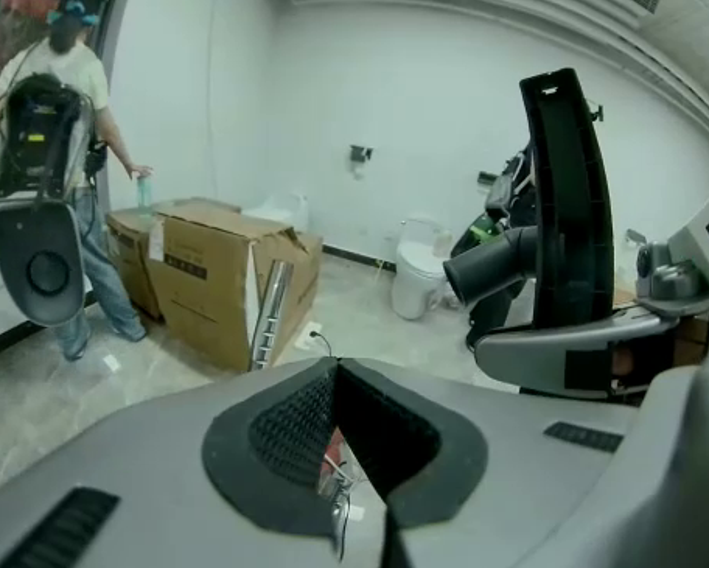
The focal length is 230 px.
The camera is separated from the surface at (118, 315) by 85cm.
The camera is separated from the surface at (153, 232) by 76cm.
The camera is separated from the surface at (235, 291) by 75cm.
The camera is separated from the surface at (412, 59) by 140cm.
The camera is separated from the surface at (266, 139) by 196cm.
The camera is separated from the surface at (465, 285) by 16cm.
